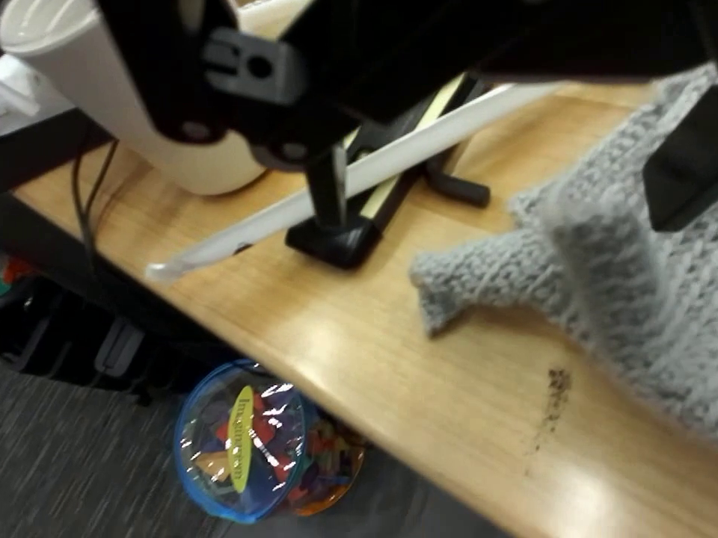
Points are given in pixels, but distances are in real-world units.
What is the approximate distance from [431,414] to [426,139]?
10.5 centimetres

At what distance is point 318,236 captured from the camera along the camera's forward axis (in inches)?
9.38

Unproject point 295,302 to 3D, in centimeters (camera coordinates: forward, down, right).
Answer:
(24.3, 1.5, -2.8)

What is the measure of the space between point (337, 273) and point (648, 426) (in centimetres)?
13.2

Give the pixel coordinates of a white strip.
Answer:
(232, 237)

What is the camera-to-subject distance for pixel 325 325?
0.758 ft

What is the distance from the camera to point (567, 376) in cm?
18.4

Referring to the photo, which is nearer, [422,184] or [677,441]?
[677,441]

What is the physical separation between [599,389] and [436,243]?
0.086 m

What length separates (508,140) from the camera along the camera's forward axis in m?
0.242

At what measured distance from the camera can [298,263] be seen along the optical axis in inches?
9.94

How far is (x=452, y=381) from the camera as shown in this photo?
0.198m

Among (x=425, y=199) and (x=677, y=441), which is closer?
(x=677, y=441)

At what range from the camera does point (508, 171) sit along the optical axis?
0.234 meters

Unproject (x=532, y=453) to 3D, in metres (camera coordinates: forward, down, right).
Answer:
(0.177, 0.060, 0.057)

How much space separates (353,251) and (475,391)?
7.6 cm

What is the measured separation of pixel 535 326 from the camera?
196 millimetres
